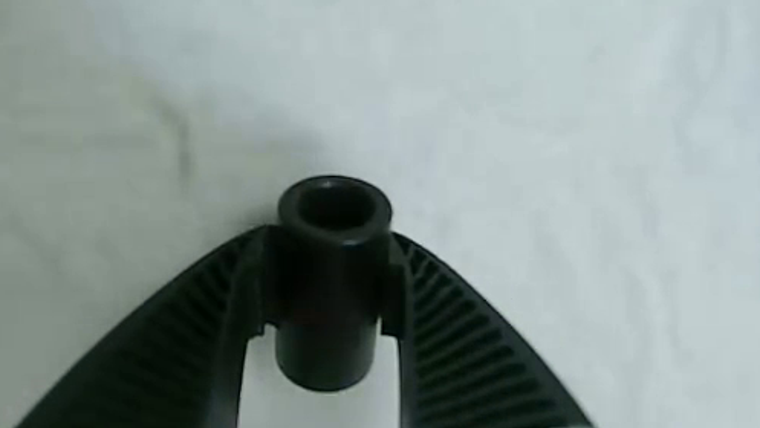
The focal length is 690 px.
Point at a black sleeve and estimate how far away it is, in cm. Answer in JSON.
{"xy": [335, 282], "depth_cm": 11.8}
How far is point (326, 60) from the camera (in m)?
0.130
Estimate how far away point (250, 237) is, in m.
0.129
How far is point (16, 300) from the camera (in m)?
0.135
